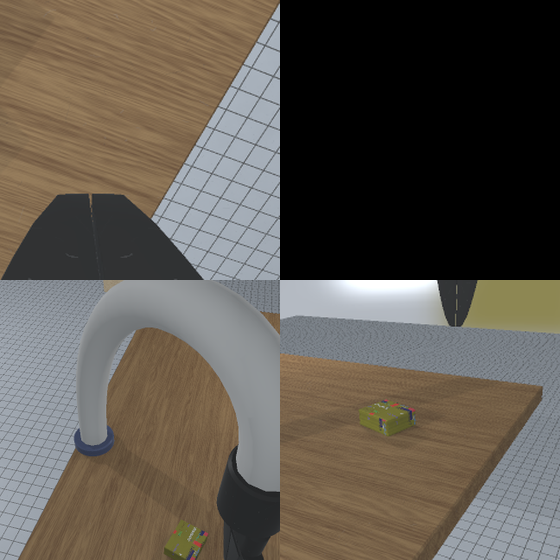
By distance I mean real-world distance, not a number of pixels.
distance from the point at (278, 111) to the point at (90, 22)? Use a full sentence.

The 3D distance between the point at (278, 111) and the point at (90, 22) comes to 1.021 meters.

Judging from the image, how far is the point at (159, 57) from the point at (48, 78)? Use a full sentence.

The real-world distance between the point at (159, 57) and the point at (48, 78) is approximately 0.061 meters.

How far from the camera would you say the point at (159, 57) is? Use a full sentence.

The camera is separated from the point at (159, 57) by 0.265 meters.

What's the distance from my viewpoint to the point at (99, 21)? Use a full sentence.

The distance from the camera to the point at (99, 21) is 0.251 meters.

